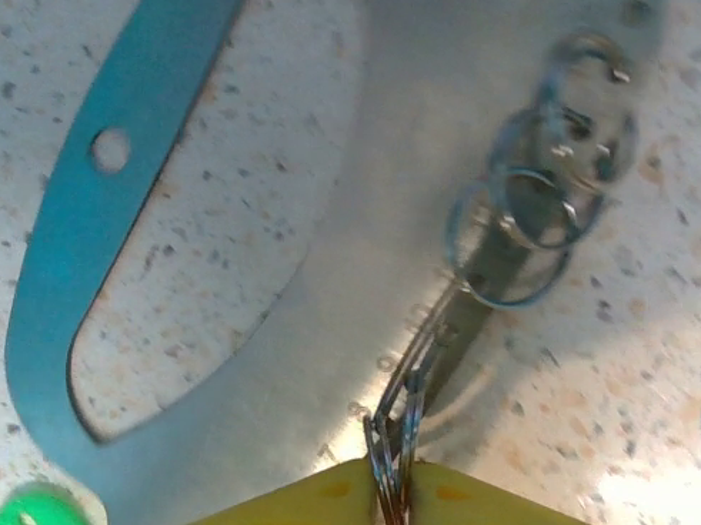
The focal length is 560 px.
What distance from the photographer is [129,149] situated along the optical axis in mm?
107

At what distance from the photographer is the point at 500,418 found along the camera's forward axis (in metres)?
0.10

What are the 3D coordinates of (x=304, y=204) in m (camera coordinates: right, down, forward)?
(-0.008, -0.010, 0.101)

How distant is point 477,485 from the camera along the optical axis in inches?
3.06

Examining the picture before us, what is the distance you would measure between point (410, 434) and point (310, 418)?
19 millimetres

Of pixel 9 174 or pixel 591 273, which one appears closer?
pixel 591 273

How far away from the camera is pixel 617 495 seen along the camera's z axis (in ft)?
0.31

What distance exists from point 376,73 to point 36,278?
0.08m

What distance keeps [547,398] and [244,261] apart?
2.37 inches

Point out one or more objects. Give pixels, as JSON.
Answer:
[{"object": "keyring", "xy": [543, 210]}]

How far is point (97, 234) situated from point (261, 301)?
1.38 inches

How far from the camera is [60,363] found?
0.377 ft

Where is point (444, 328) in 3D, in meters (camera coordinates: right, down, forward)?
(0.017, 0.012, 0.098)

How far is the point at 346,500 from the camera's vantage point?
74 mm

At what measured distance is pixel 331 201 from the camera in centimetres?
10.0

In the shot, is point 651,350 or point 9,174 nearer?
point 651,350

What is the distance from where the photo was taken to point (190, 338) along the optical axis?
0.356ft
